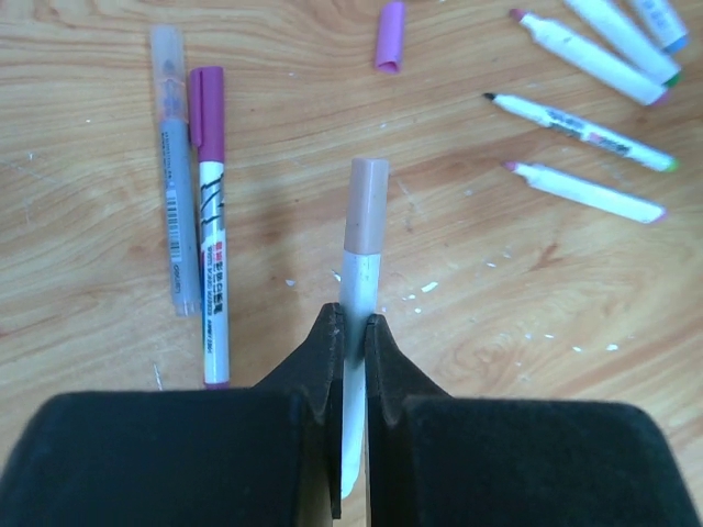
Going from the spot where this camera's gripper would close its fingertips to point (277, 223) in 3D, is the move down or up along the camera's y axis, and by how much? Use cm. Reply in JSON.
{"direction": "up", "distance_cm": 3.9}

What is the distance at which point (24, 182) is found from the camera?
0.548ft

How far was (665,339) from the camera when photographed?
265 mm

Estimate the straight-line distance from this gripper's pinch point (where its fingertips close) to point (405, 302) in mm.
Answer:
69

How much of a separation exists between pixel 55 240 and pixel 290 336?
10.3 cm

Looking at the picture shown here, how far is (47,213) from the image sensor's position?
0.17 meters

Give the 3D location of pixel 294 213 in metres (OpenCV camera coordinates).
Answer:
(-0.029, -0.025, 0.198)

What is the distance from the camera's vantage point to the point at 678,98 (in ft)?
0.89

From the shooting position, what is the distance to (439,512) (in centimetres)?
3.0

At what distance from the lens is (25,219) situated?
16.7cm

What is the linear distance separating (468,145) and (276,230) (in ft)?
0.36

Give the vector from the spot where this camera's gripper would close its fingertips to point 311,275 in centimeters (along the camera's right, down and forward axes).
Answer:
(-2.1, -1.5, 5.1)

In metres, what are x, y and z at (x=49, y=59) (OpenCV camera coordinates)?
(-0.124, -0.083, 0.170)

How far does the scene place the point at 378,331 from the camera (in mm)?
121

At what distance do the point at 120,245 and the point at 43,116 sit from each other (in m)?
0.06

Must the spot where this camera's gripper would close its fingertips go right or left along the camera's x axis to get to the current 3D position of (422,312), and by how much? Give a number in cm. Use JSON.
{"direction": "right", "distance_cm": 3.3}

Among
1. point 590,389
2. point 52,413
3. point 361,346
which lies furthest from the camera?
point 590,389

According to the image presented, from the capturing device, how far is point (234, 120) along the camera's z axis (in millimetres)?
191

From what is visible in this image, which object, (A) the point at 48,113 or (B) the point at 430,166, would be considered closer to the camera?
(A) the point at 48,113

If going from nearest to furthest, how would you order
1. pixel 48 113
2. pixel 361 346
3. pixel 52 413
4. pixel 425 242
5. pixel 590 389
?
pixel 52 413 → pixel 361 346 → pixel 48 113 → pixel 425 242 → pixel 590 389

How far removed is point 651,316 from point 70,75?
33.0 cm

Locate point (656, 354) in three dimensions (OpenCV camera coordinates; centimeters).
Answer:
(18.5, 5.4, 26.3)

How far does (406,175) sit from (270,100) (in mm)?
74

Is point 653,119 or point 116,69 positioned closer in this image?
point 116,69

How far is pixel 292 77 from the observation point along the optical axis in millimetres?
199

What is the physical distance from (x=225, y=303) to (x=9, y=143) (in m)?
0.10

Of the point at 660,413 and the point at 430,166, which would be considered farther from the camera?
the point at 660,413
